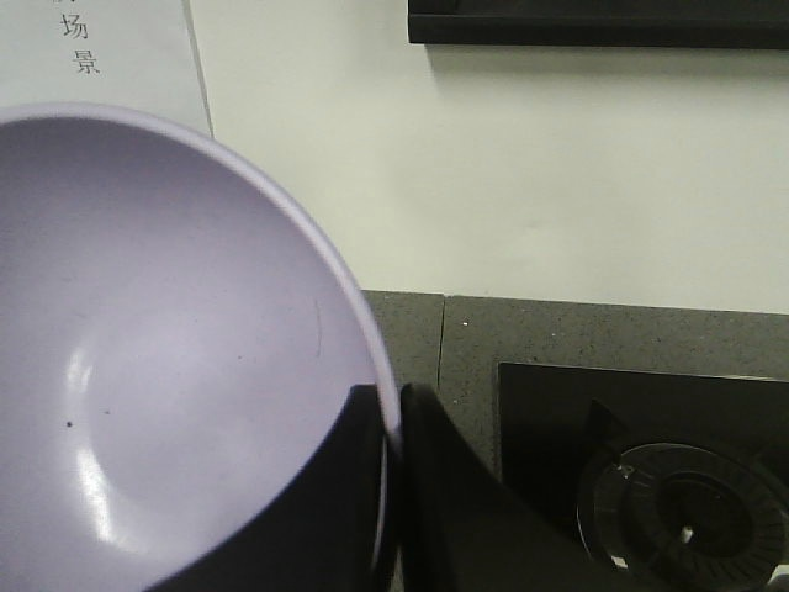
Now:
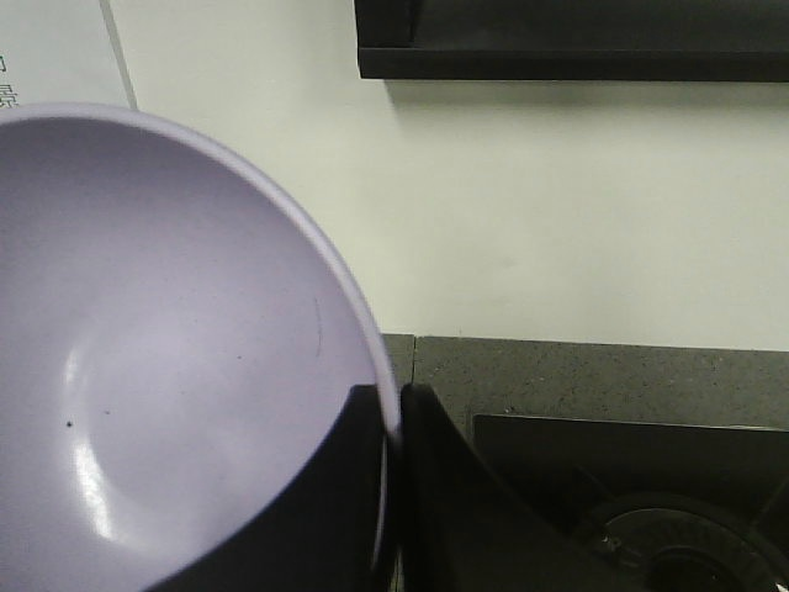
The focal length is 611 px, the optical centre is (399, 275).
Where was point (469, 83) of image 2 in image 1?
[504, 52]
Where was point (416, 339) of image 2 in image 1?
[445, 298]
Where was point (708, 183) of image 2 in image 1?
[722, 149]
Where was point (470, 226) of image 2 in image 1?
[500, 188]
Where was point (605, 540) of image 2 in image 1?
[620, 468]
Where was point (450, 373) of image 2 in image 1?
[477, 327]
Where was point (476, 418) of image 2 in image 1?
[501, 366]
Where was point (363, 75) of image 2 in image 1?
[411, 40]
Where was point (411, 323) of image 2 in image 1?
[440, 283]
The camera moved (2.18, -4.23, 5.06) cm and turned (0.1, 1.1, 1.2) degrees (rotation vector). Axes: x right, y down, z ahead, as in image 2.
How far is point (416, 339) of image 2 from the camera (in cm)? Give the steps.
Match in image 1: (445, 298)
Lens distortion: small
Without the rotation = (445, 298) rotated by (-0.1, -1.1, -1.2) degrees = (434, 298)
Disparity in y = 298 - 339 = -41 px
Pixels from centre = 298 - 275 = 23 px
Depth = (focal length · move down - pixels from centre · move ahead) / disparity = (611 · (-4.23) - 23 · 5.06) / (-41) = (-2584.53 - 116.38) / (-41) = -2700.91 / (-41) = 65.9 cm
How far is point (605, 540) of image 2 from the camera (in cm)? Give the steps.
Match in image 1: (620, 468)
Lens distortion: small
Without the rotation = (620, 468) rotated by (-0.1, -1.1, -1.2) degrees = (611, 463)
Disparity in y = 463 - 540 = -77 px
Pixels from centre = 463 - 275 = 188 px
Depth = (focal length · move down - pixels from centre · move ahead) / disparity = (611 · (-4.23) - 188 · 5.06) / (-77) = (-2584.53 - 951.28) / (-77) = -3535.81 / (-77) = 45.9 cm
